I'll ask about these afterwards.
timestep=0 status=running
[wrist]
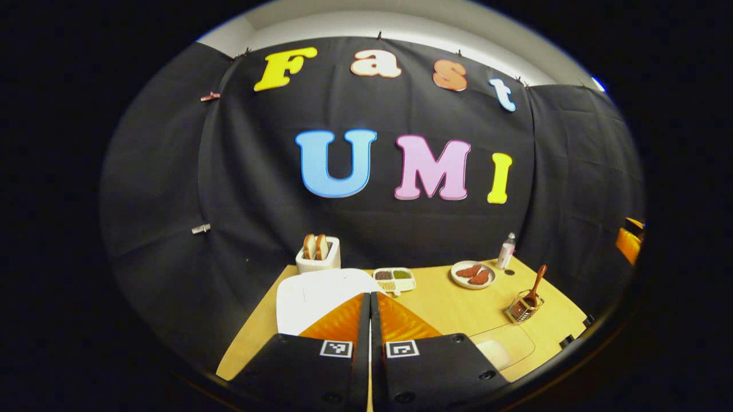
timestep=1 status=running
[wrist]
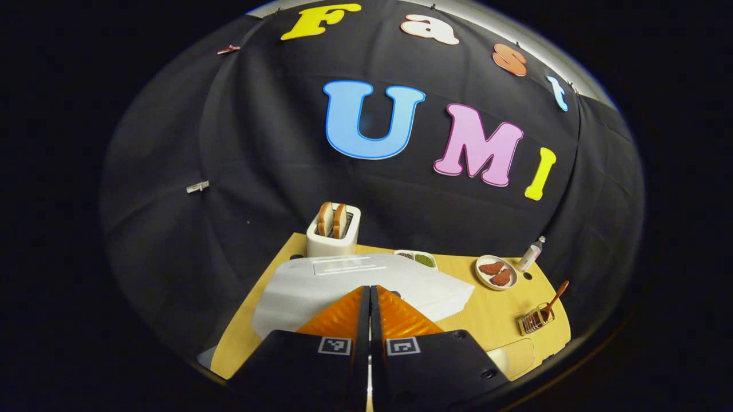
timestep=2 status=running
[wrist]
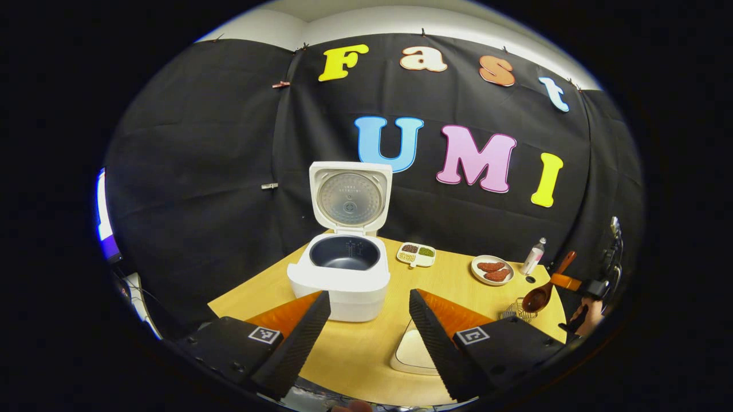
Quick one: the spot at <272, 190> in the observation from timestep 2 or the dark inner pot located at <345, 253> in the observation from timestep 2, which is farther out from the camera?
the spot at <272, 190> in the observation from timestep 2

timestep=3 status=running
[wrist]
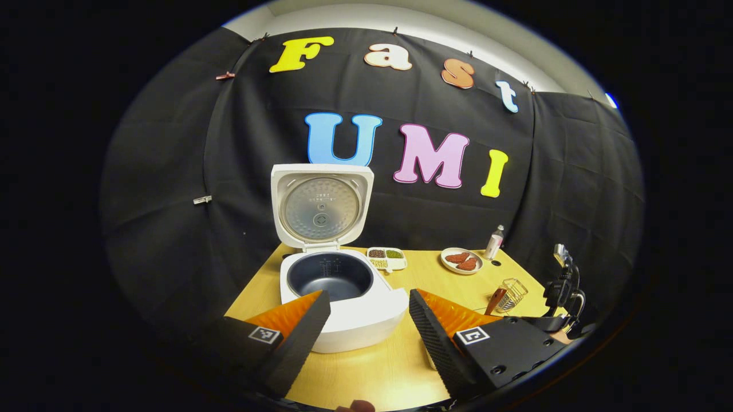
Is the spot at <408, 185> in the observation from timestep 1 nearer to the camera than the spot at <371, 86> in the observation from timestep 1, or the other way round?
the spot at <371, 86> in the observation from timestep 1

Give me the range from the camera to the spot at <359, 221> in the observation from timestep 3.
about 48.7 cm

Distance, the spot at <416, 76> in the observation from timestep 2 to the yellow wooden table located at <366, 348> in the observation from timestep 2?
about 112.4 cm

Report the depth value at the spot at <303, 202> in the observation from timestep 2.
about 100.6 cm

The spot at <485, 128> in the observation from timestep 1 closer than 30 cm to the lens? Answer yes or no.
no

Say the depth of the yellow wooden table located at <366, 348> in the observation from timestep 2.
about 29.6 cm

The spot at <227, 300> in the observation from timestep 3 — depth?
about 69.5 cm

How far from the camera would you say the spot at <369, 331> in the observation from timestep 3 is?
about 25.1 cm

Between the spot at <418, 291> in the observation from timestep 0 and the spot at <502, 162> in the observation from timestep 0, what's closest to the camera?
the spot at <418, 291> in the observation from timestep 0

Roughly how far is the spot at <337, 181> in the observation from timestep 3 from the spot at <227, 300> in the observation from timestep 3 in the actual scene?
about 103.3 cm

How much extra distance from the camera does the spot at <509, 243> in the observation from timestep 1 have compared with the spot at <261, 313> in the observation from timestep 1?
about 56.3 cm

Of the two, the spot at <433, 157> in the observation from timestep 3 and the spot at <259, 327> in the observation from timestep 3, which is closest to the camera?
the spot at <259, 327> in the observation from timestep 3

